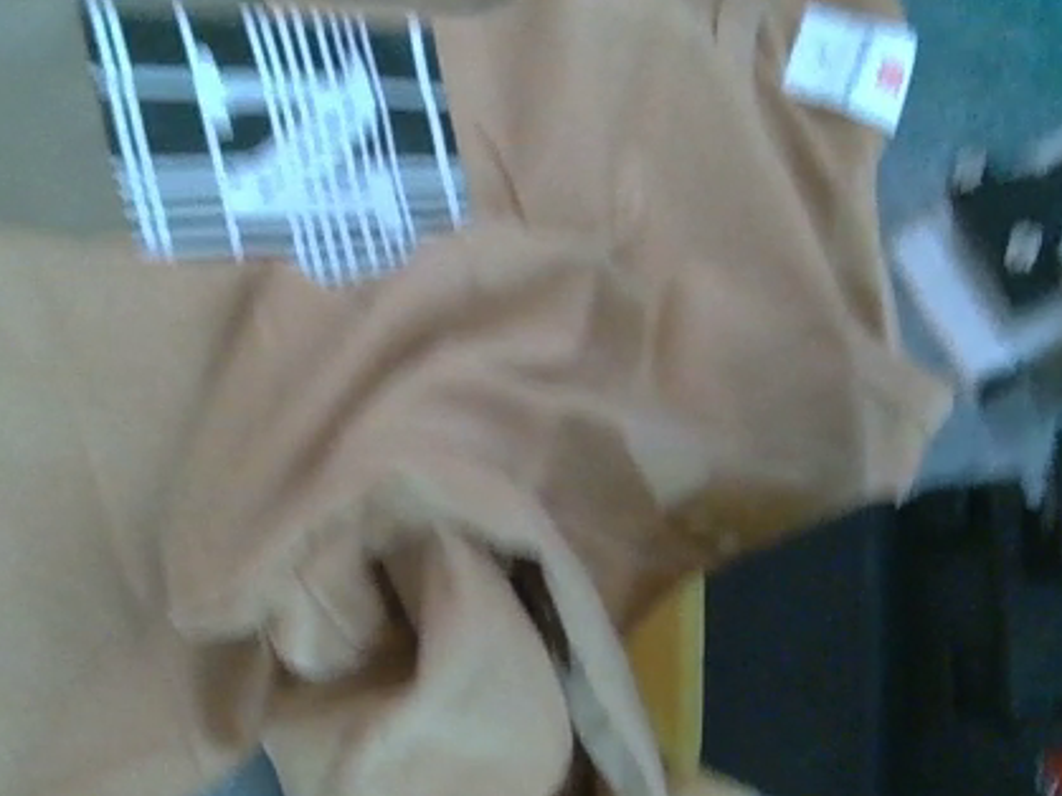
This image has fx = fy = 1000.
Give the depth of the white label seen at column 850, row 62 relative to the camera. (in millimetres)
284 mm from the camera.
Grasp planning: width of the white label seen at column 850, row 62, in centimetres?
Around 4 cm, I'd say.
